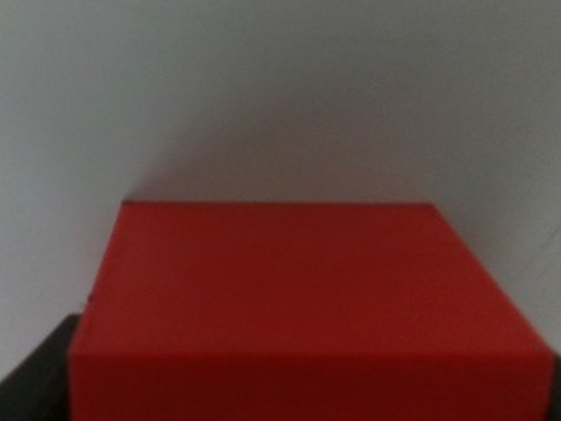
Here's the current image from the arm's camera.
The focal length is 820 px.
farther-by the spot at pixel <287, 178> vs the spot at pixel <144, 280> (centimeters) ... 2.9
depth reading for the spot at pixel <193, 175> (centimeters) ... 12.8
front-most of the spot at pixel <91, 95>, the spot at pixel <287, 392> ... spot at pixel <287, 392>
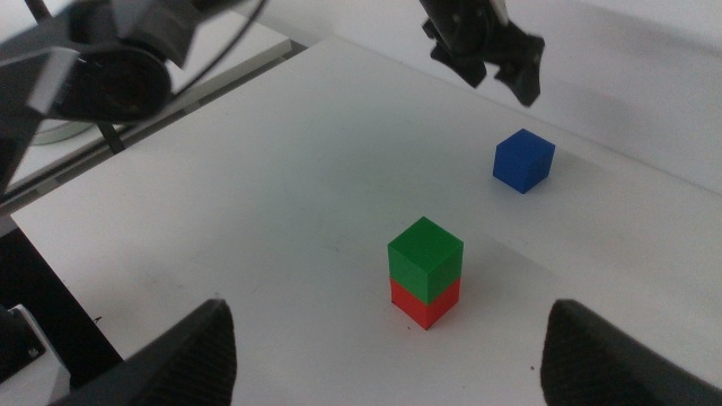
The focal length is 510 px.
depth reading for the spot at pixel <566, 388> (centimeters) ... 10.7
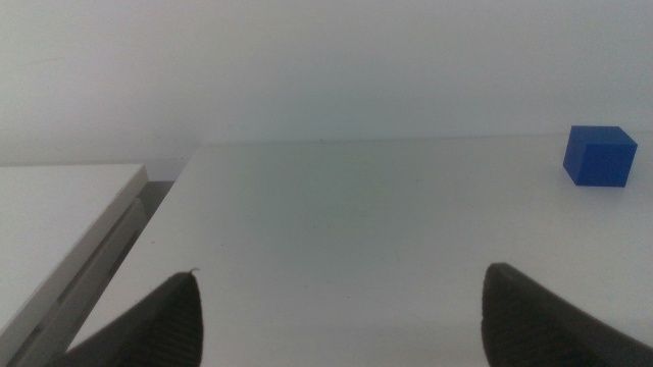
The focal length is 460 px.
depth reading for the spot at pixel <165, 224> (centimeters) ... 47.5
